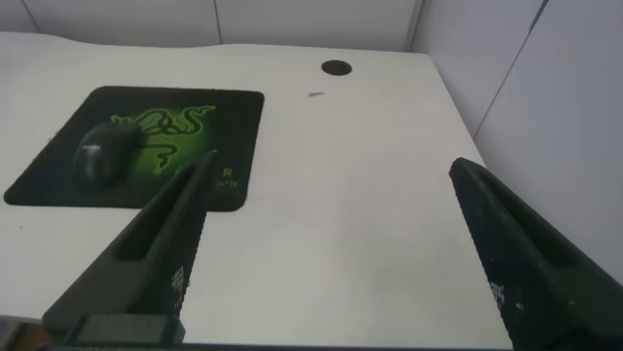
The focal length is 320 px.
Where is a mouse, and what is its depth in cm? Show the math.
Pixel: (107, 147)
Opposite edges: (87, 188), (120, 123)
Span in the image = √((120 - 87)² + (188 - 123)²) = 73 px
Physical span ≈ 9.5 cm
Distance from the camera = focal length × physical span / span in the image = 320 × 9.5 / 73 = 41.6 cm
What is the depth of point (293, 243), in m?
0.336
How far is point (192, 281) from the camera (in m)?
0.303
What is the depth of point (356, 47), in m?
0.695
